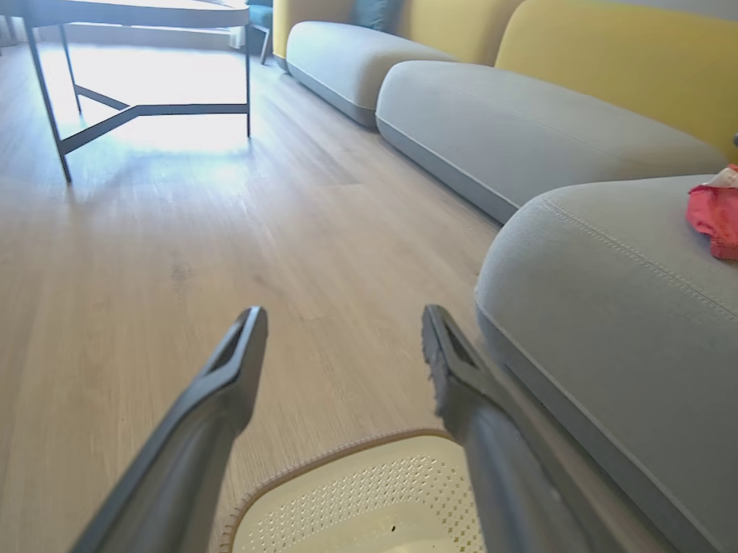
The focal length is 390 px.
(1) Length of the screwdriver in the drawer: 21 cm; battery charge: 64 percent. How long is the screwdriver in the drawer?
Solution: The screwdriver in the drawer is 21 cm long.
(2) Estimate how far the point at (274, 91) lies from the point at (608, 170) in the physical scene.
Solution: 1.79 meters
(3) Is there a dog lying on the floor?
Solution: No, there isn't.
(4) Tell me the distance between the camera and the seat at pixel (647, 328).
Solution: 0.48 meters
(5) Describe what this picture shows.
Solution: Two gripper fingers reach over a pale perforated basket on a wooden floor, beside a grey and yellow sofa, with a metal-legged table further back.
(6) Depth check: which is nearer the camera, the point at (413, 439) or the point at (269, 17)?
Solution: the point at (413, 439)
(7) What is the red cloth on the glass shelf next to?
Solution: There is no glass shelf holding it; the red item is resting on a grey sofa seat.
(8) Work out how far the point at (703, 532) is from the camera's viewpoint.
Solution: 0.45 meters
